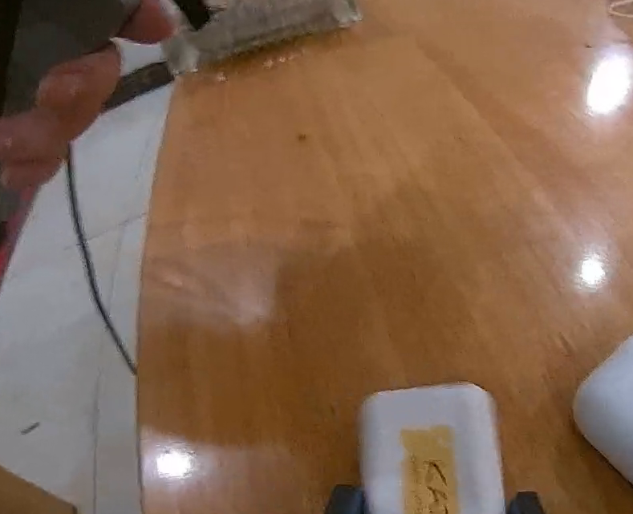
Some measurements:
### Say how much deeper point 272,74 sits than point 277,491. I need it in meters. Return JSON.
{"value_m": 0.19}

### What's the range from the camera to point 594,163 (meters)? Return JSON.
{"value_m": 0.19}

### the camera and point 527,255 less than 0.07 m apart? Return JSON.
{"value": false}

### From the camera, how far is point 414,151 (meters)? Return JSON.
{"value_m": 0.22}

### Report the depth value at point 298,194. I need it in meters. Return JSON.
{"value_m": 0.21}

